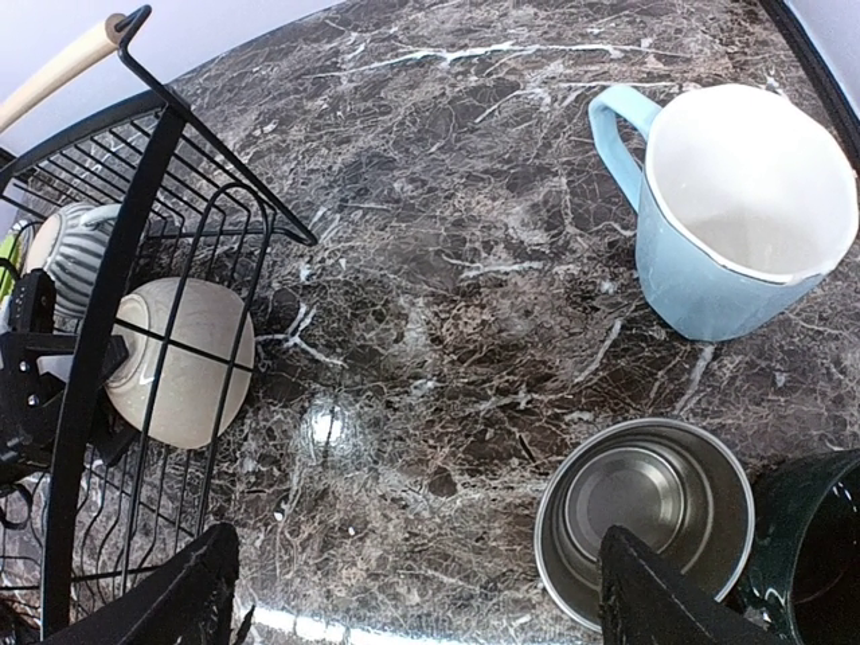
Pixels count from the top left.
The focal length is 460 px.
<question>remaining TCP advance to the light-blue ceramic mug seen at <742, 195>?</question>
<answer>0.121 metres along the approach axis.</answer>
<question>Along the approach direction, how far is the grey-striped mug seen at <73, 238> past the fingertips?</question>
<answer>I'd say 0.228 metres.</answer>
<question>From the camera's perspective on the wrist, up or down to point at the grey-striped mug seen at <73, 238>?</question>
<answer>Up from the camera's view.</answer>
<question>Which side of the fingers is the light-blue ceramic mug seen at <742, 195> on, and how far over?</question>
<answer>0.151 metres right, more or less.</answer>
<question>Relative to where the hand is now, is the grey-striped mug seen at <73, 238> left or right?</question>
<answer>My answer: left.</answer>
